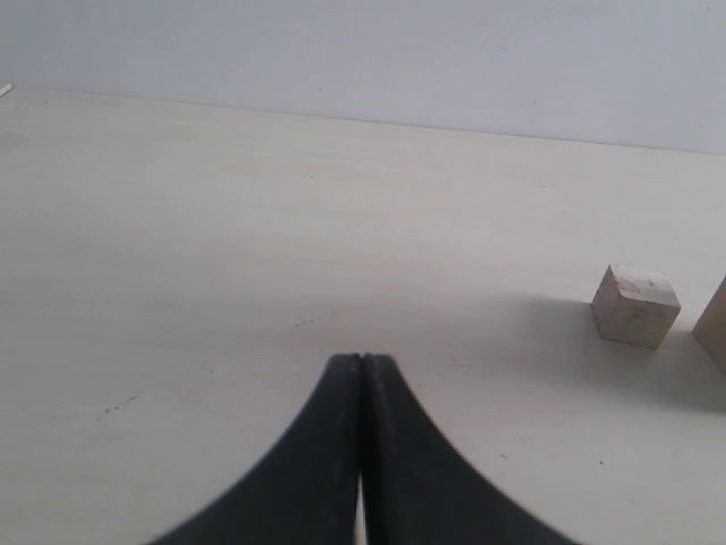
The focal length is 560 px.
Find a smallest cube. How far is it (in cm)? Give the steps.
Position in the image: (636, 307)
Endpoints: (627, 342), (644, 271)
Apparent size = sqrt((644 - 627)^2 + (342 - 271)^2) = 73 px
Real size: about 5.1 cm
Distance = focal length * real size / apparent size = 560 * 5.1 / 73 = 39.1 cm
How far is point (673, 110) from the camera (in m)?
0.672
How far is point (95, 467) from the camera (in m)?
0.283
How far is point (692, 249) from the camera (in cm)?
51.0
